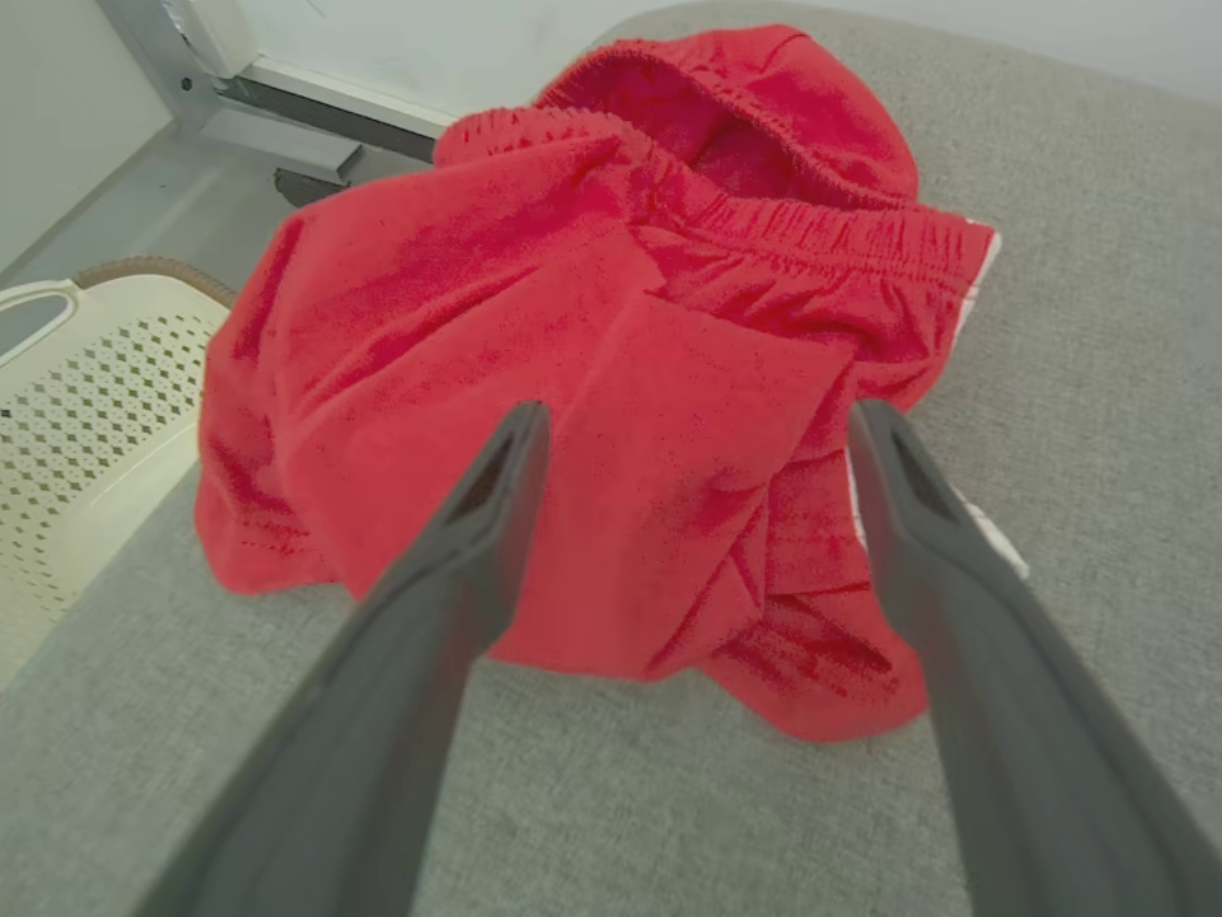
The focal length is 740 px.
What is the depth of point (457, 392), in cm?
15.9
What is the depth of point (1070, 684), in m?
0.067
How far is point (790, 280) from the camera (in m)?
0.178
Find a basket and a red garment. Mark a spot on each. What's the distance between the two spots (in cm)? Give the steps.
Basket: at (12, 468), depth ≈ 53.5 cm
Red garment: at (664, 261), depth ≈ 18.4 cm
Offset across the image ≈ 50.9 cm
Depth offset = 53.5 - 18.4 = 35.1 cm
Distance = √(offset across the image² + depth offset²) = √(50.9² + 35.1²) = 61.8 cm
